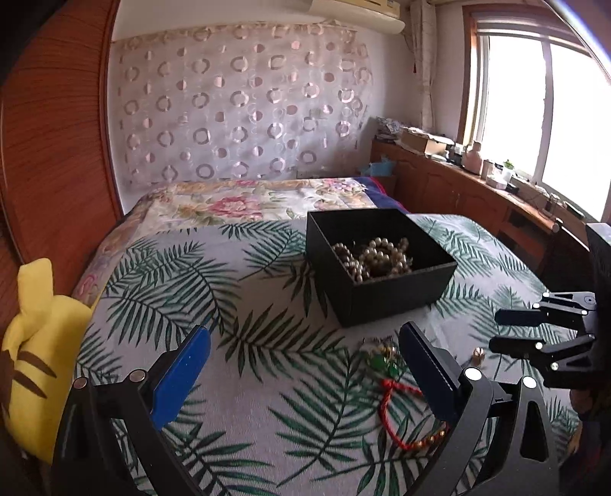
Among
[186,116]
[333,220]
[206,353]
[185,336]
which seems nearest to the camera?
[206,353]

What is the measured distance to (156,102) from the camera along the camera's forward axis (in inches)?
51.56

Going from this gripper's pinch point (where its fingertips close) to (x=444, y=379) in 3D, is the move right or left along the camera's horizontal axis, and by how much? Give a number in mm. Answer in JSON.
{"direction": "right", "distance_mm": 49}

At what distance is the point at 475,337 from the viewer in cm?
19.4

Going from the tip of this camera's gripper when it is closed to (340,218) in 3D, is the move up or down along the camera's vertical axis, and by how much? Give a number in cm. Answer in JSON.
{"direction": "up", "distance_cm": 8.5}

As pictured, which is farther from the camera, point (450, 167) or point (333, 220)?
point (450, 167)

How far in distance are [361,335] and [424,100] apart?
7.401ft

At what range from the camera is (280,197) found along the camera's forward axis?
46.81 inches

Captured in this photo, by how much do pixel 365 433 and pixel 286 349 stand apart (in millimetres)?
95

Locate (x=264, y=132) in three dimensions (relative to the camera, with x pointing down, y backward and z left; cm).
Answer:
(-108.4, -176.7, 34.6)

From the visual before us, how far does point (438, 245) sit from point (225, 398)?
25.1cm

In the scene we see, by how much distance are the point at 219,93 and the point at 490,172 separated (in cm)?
208.1

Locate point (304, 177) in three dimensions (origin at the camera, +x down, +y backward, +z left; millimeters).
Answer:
(-763, -2104, 10)

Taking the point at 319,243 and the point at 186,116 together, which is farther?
the point at 186,116

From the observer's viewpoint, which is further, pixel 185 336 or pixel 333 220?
pixel 333 220

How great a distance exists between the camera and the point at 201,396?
0.470 feet

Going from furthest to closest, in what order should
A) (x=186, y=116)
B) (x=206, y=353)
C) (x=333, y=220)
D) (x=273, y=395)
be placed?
(x=186, y=116), (x=333, y=220), (x=273, y=395), (x=206, y=353)

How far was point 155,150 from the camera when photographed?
1546 millimetres

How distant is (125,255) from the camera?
271 mm

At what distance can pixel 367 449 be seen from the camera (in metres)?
0.12

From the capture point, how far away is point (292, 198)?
1.19 metres

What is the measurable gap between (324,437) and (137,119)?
2262mm

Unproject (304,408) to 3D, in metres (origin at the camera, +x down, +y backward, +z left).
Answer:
(0.108, -0.146, 0.001)

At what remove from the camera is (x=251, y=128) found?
1.72 metres

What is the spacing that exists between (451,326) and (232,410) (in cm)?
22.3

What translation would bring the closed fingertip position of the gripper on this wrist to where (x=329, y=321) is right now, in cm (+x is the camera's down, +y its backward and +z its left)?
(2.3, -8.4, -2.3)

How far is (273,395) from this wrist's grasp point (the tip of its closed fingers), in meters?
0.07
